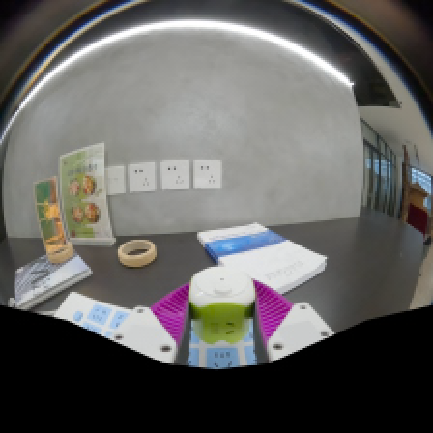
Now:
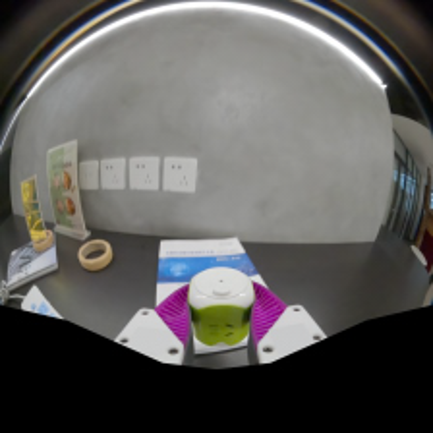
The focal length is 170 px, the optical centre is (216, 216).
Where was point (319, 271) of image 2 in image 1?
[325, 236]
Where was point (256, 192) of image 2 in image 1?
[266, 183]
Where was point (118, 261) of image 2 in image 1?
[162, 256]
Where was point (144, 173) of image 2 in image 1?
[175, 174]
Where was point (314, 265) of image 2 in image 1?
[319, 233]
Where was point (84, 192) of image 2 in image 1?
[109, 197]
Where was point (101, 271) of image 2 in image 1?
[148, 266]
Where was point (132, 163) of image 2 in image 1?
[163, 166]
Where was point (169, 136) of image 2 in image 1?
[196, 142]
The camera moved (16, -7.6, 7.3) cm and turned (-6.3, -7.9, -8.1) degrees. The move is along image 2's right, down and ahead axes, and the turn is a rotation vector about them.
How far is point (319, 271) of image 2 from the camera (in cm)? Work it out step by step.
Match in image 1: (325, 236)
Lens distortion: too large to triangulate
Estimated depth: about 39.1 cm
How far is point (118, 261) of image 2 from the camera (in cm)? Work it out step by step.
Match in image 1: (162, 256)
Lens distortion: too large to triangulate
Estimated depth: about 36.0 cm
